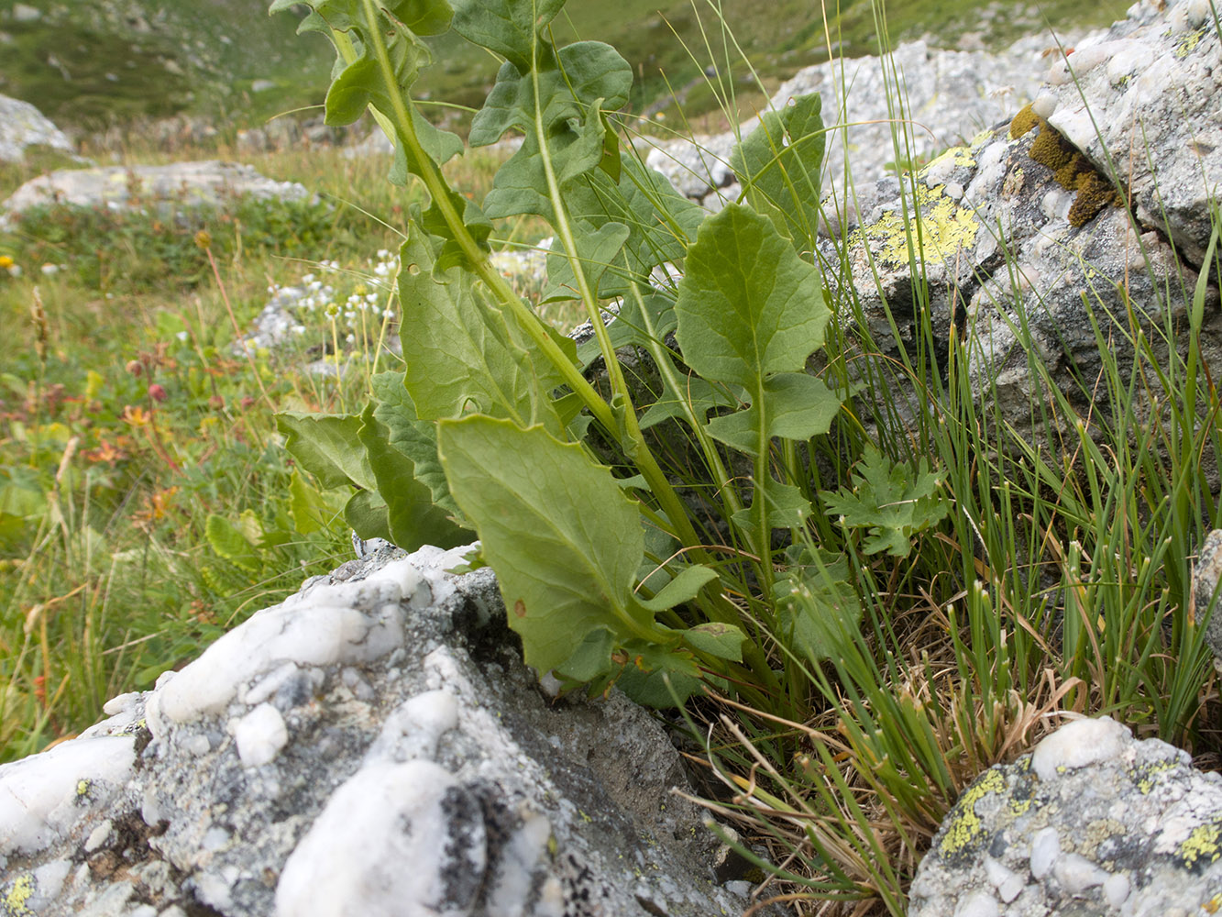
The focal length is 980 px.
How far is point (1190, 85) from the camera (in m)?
0.59
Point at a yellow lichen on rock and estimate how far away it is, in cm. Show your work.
Position in the image: (931, 226)
Opposite edges: (859, 238), (975, 216)
Size in the image = sqrt((975 - 859)**2 + (238 - 216)**2) = 118 px
Actual size ~ 8.6 cm
Depth = focal length * actual size / size in the image = 980 * 8.6 / 118 = 71.4 cm
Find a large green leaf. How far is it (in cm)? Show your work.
Position in the image: (756, 344)
Opposite edges: (732, 204), (788, 524)
Size in the image = sqrt((788 - 732)**2 + (524 - 204)**2) = 325 px
Actual size ~ 18.8 cm
Depth = focal length * actual size / size in the image = 980 * 18.8 / 325 = 56.7 cm
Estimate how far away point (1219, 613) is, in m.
0.46
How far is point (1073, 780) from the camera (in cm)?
44.1
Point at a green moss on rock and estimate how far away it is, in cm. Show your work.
Position in the image: (1067, 168)
Opposite edges: (1018, 113), (1103, 208)
Size in the image = sqrt((1103 - 1018)**2 + (208 - 113)**2) = 127 px
Actual size ~ 8.5 cm
Depth = focal length * actual size / size in the image = 980 * 8.5 / 127 = 65.6 cm
